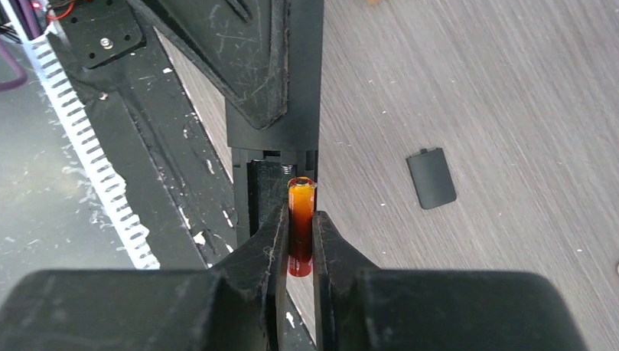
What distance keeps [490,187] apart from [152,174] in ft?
1.15

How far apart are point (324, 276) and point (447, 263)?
0.31 meters

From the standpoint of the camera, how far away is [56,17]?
0.33 m

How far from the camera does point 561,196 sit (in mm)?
344

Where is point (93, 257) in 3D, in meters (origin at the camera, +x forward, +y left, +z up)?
(0.336, 0.223, -0.084)

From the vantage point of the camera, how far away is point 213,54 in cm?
11.3

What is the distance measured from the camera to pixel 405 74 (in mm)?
342

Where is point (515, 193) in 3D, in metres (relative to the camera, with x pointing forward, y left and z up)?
(0.343, -0.214, -0.019)

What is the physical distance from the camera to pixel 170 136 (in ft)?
1.11

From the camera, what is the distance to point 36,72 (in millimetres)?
336

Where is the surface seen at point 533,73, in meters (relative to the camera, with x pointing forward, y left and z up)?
(0.343, -0.233, 0.106)

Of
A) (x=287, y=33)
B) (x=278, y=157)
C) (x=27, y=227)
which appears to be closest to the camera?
(x=287, y=33)

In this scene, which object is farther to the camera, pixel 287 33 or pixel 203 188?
pixel 203 188

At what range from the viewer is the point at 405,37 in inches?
13.46

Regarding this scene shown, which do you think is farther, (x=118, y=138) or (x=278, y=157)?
(x=118, y=138)

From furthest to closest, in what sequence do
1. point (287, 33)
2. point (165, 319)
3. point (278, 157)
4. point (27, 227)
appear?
point (27, 227), point (278, 157), point (287, 33), point (165, 319)

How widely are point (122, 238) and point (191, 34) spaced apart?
295 mm

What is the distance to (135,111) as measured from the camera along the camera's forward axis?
1.111 ft

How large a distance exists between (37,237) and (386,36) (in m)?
0.42

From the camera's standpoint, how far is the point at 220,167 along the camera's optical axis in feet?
1.12

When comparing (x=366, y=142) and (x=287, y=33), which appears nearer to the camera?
(x=287, y=33)

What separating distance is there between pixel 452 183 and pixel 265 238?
0.937 ft

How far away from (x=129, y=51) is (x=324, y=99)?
206 mm
